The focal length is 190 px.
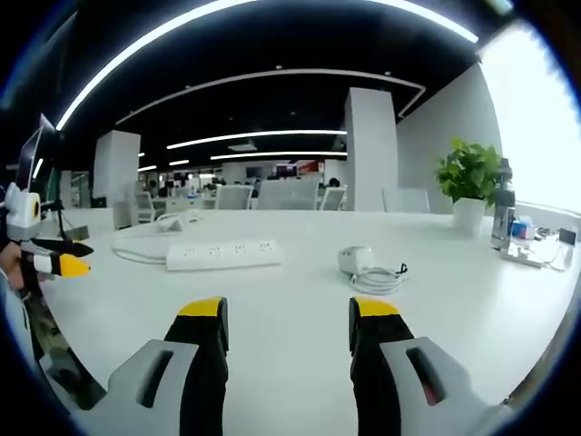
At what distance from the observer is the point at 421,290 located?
0.202 metres

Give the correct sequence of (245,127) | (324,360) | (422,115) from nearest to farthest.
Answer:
1. (324,360)
2. (422,115)
3. (245,127)

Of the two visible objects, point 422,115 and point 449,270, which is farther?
point 422,115

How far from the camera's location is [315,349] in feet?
0.430

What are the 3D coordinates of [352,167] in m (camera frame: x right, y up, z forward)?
(0.952, 0.748, 2.713)

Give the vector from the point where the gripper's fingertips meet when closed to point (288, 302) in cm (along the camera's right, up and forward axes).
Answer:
(-1.2, -4.3, 8.1)

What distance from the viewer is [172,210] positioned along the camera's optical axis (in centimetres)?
262.5

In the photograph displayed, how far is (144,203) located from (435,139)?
15.596ft

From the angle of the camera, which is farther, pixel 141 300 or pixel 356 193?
pixel 356 193

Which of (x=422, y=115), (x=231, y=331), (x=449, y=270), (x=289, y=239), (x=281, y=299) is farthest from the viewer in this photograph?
(x=422, y=115)

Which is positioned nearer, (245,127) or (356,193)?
(356,193)

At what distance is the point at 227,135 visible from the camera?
4211mm

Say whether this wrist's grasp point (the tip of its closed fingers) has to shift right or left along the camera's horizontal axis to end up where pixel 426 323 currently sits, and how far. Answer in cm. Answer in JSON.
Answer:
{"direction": "right", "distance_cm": 12.8}

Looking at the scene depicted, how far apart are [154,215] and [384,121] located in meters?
3.938

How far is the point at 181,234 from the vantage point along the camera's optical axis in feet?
1.673

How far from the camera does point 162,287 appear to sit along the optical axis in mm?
211

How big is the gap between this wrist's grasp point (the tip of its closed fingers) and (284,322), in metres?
0.065

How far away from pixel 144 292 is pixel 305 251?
1.016 feet

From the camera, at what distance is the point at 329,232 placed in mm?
576

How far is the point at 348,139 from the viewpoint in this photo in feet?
9.233

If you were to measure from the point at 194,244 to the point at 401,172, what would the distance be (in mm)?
3747

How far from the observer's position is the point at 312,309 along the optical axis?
7.58 inches

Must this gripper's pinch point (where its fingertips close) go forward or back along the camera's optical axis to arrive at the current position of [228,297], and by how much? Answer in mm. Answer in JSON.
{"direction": "forward", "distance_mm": 84}

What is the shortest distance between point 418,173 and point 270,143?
3395 millimetres

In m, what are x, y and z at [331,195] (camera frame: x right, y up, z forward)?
(0.432, 0.220, 1.915)

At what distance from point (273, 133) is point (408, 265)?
4446 mm

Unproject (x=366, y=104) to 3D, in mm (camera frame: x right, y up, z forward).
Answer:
(1175, 1730, 2394)
